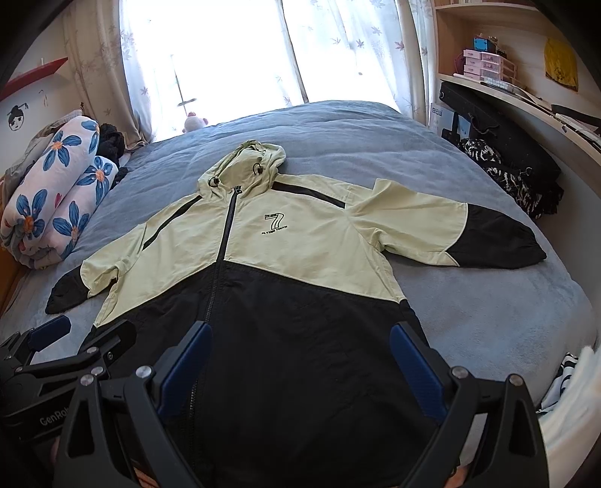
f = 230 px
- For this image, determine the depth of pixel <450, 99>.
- around 78.7 centimetres
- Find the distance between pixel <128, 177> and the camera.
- around 82.7 centimetres
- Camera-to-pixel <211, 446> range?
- around 17.4 centimetres
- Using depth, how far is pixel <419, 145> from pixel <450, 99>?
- around 59.8 centimetres
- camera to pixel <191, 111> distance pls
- around 118.0 centimetres
